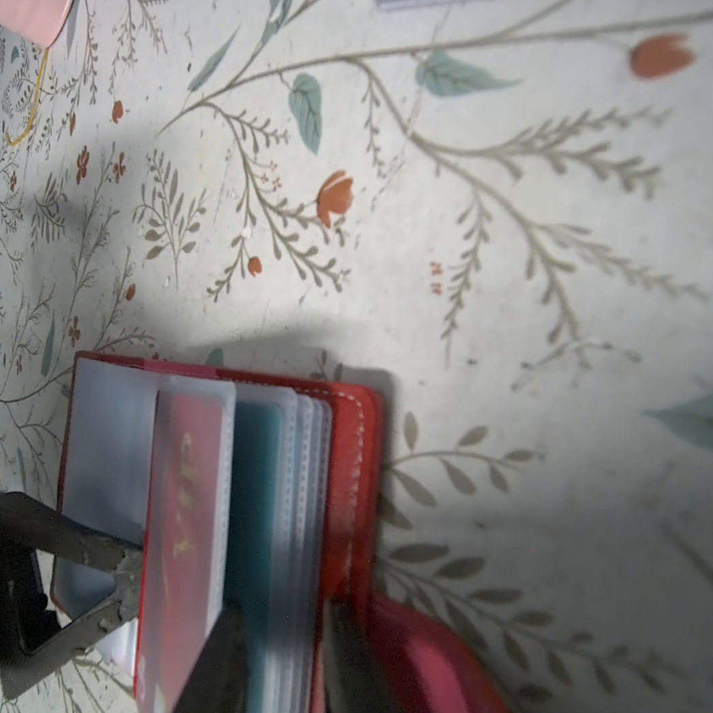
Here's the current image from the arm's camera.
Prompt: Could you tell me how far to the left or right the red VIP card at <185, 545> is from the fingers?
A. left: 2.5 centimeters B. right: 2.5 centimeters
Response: A. left: 2.5 centimeters

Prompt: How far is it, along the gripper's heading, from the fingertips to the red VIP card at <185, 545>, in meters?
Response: 0.015 meters

